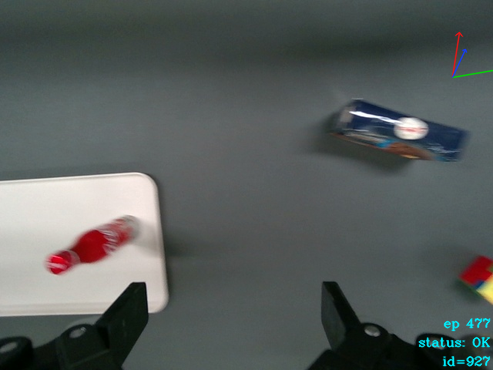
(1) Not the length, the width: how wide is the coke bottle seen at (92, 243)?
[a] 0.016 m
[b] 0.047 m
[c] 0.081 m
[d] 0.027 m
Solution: [b] 0.047 m
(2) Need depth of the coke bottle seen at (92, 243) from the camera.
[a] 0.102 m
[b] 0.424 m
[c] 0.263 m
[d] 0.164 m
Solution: [b] 0.424 m
